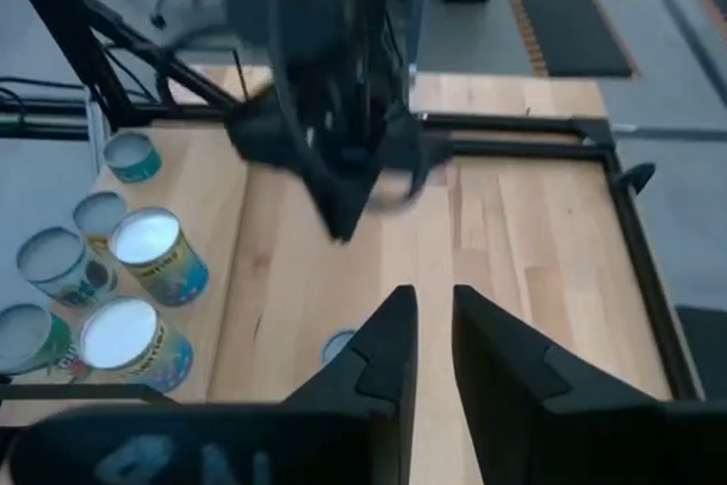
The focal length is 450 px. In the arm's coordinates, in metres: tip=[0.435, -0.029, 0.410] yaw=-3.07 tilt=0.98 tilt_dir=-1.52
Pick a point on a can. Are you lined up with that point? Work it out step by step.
Can: at (151, 250)
Going straight down, the gripper lands: below the picture
Error right in the picture ≈ -0.232 m
Error up in the picture ≈ 0.193 m
Picture right, in the arm's axes = (cos(yaw), sin(yaw)) = (cos(-3.07), sin(-3.07)) = (-0.997, -0.072)
Picture up, in the arm's axes = (-sin(yaw), cos(yaw)) = (0.072, -0.997)
Move = error right × picture right + error up × picture up = -0.232 × (-0.997, -0.072) + 0.193 × (0.072, -0.997) = (0.245, -0.176) m
Goal = tip + move = (0.435, -0.029) + (0.245, -0.176) = (0.680, -0.205) m
Distance to move = √(0.245² + (-0.176)²) = 0.302 m
Lined up (within 0.02 m)? 0.302 ≥ 0.02, so no
